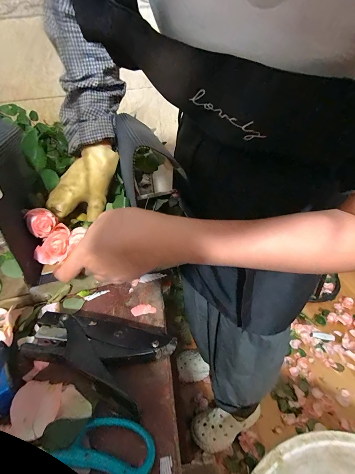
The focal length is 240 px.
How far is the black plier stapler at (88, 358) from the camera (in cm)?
25.2
